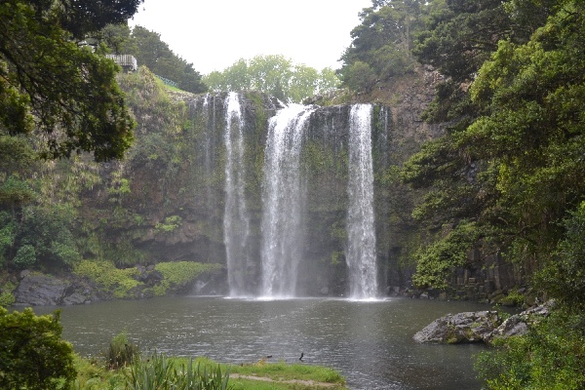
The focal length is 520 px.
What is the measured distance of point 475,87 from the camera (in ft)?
43.1

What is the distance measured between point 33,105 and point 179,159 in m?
35.2

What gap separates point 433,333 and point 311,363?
5.09 meters

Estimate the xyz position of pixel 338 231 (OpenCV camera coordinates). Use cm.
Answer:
(333, 263, 3728)

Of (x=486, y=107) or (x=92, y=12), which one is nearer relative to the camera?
(x=92, y=12)

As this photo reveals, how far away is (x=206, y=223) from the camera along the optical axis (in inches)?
1593

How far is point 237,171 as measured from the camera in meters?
40.5

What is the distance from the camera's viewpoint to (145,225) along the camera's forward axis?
3938 cm

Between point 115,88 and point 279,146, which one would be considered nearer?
point 115,88

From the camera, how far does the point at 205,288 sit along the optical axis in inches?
1558

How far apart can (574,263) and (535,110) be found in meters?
3.22

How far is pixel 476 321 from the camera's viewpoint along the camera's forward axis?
1783cm

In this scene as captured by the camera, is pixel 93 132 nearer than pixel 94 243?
Yes

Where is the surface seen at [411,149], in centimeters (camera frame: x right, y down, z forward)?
(848, -322, 3684)

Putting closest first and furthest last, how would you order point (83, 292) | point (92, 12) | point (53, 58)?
point (53, 58) < point (92, 12) < point (83, 292)

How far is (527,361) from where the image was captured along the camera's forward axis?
861 centimetres

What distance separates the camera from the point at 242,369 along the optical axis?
13.2 m

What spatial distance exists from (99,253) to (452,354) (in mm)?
29375

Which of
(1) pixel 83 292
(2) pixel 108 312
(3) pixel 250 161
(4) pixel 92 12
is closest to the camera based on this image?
(4) pixel 92 12

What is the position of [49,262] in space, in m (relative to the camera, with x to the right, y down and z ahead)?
(-16.19, 4.51, 34.53)

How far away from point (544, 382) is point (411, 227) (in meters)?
29.5

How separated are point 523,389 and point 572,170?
369 cm

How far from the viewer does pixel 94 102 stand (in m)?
6.18
